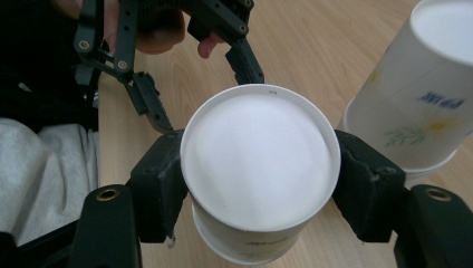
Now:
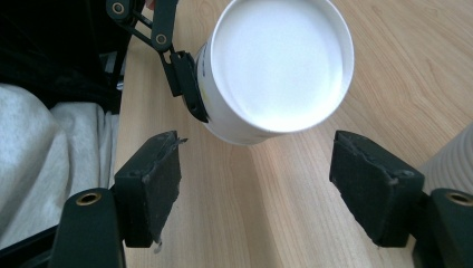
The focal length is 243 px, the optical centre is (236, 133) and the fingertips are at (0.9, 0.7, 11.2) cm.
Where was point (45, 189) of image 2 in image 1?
[46, 202]
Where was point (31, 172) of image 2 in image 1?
[32, 190]
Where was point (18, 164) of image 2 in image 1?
[23, 185]
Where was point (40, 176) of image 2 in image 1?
[40, 193]
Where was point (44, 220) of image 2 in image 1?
[49, 226]
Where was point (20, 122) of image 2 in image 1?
[19, 151]
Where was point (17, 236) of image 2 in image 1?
[29, 239]
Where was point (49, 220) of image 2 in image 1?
[53, 225]
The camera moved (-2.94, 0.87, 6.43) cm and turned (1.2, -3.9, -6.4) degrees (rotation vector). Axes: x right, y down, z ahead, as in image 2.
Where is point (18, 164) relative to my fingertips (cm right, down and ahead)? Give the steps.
Match in image 1: (23, 185)
Lens distortion: small
With the camera's turn undone = (23, 185) rotated by (-1.2, 3.9, 6.4) degrees = (46, 165)
Shift in x = 46 - 18 = 28 px
Pixels from centre = 46 - 236 = -190 px
Depth = (focal length · move right - pixels from centre · move ahead) / shift = (243 · (-2.94) - (-190) · 6.43) / 28 = (-714.42 - (-1221.7)) / 28 = 507.28 / 28 = 18.1 cm
Right of the camera ≈ -16.4 cm
Down from the camera ≈ 2.3 cm
Offset = (right, down, depth) - fingertips = (-16.4, 2.3, 18.1) - (0.9, 0.7, 11.2) = (-17.3, 1.6, 6.9) cm
Would closing now pinch that exact spot? no
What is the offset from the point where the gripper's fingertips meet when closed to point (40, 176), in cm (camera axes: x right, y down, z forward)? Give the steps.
Match in image 1: (40, 193)
Lens distortion: small
With the camera's turn undone = (40, 193) rotated by (-1.2, 3.9, 6.4) degrees = (60, 175)
Shift in x = 60 - 40 = 20 px
Pixels from centre = 60 - 236 = -176 px
Depth = (focal length · move right - pixels from centre · move ahead) / shift = (243 · (-2.94) - (-176) · 6.43) / 20 = (-714.42 - (-1131.68)) / 20 = 417.26 / 20 = 20.9 cm
Right of the camera = (x - centre x) · depth / focal length = (40 - 236) · 20.9 / 243 = -16.9 cm
Down from the camera = (y - centre y) · depth / focal length = (176 - 133) · 20.9 / 243 = 3.7 cm
Offset = (right, down, depth) - fingertips = (-16.9, 3.7, 20.9) - (0.9, 0.7, 11.2) = (-17.8, 3.0, 9.7) cm
Would closing now pinch that exact spot? no
